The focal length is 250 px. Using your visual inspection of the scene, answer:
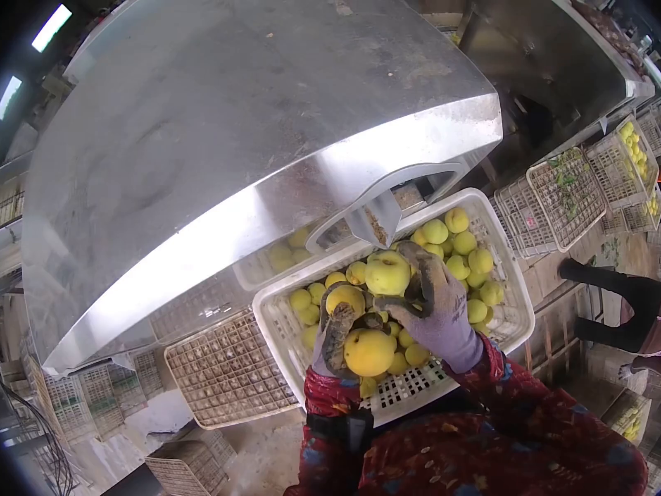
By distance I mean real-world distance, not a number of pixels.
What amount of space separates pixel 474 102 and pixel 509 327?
1.716 feet

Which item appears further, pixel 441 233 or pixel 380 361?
pixel 441 233

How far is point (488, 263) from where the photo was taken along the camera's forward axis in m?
0.49

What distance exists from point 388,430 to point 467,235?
49.0 cm

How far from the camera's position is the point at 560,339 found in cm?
107.1

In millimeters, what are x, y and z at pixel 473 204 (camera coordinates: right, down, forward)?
(310, -99, 485)

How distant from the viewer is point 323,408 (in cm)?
29.3

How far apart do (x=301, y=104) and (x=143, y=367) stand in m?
2.48

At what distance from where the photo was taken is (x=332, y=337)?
0.29m

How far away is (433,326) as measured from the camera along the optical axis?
255mm

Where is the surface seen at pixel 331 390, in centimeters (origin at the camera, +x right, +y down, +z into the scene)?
(-0.1, 18.7, 29.9)

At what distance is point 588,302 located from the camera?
3.446 ft

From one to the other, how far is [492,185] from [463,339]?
102.7 centimetres

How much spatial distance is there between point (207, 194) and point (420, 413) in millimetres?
576

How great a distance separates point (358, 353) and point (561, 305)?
166.5 centimetres

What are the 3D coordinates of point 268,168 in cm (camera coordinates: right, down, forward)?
(-4.3, -5.5, 16.6)

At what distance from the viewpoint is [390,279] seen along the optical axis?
10.74 inches

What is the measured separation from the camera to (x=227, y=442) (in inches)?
58.84

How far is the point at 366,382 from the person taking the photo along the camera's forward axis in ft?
1.76
